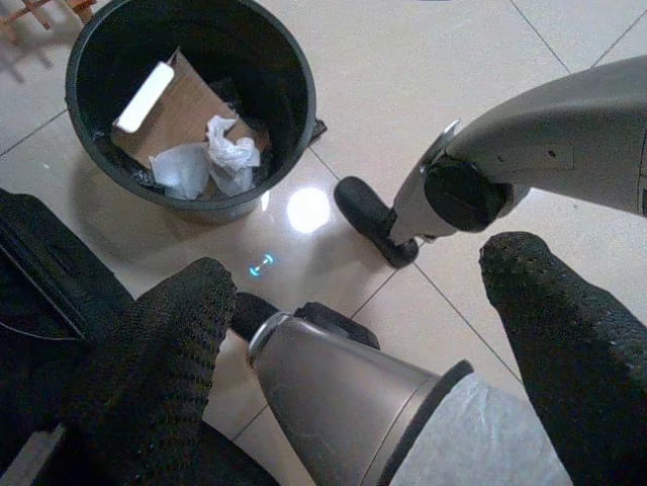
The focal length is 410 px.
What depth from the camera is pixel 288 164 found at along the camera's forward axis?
423mm

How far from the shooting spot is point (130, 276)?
1.979 feet

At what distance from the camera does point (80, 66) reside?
0.40 m

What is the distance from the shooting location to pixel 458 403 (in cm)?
15.9

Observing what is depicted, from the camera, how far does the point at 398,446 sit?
0.515 ft

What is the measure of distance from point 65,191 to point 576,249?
0.87 m

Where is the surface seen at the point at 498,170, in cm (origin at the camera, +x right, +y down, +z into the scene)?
(13.1, -5.8, 31.3)

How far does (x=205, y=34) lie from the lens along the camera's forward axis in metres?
0.49

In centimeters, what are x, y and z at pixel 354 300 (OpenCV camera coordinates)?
(4.2, 8.8, 67.2)

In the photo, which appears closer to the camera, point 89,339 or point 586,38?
point 89,339

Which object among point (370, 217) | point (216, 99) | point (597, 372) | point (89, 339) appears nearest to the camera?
point (597, 372)

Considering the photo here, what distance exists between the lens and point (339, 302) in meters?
0.67

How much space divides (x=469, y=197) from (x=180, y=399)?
0.32 meters

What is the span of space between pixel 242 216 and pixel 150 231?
0.14 m

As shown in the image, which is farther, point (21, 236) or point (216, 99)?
point (216, 99)

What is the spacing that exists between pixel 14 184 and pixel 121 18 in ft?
1.04

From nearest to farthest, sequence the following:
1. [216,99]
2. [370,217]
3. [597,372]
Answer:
[597,372], [216,99], [370,217]

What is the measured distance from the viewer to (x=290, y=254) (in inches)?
25.97

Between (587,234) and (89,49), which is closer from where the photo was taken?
(89,49)

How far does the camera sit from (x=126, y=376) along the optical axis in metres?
0.06

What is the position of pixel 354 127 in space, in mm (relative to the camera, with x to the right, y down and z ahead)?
(44, -203, 695)

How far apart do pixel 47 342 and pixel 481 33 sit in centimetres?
82.5

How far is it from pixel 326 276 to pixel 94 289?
1.102ft
